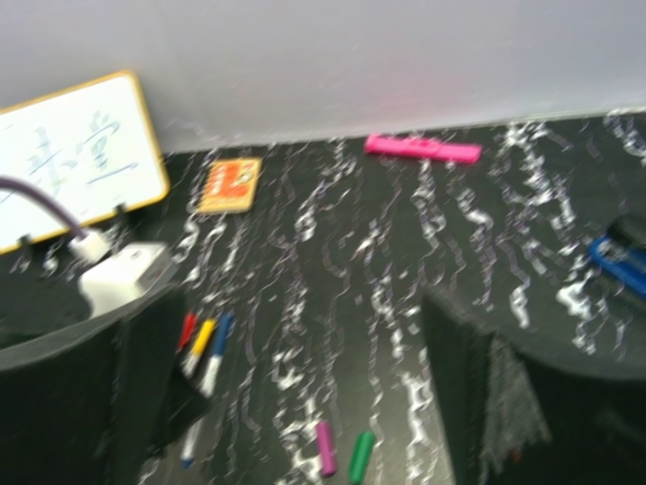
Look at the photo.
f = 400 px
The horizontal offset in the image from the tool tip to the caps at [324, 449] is 0.9cm right.
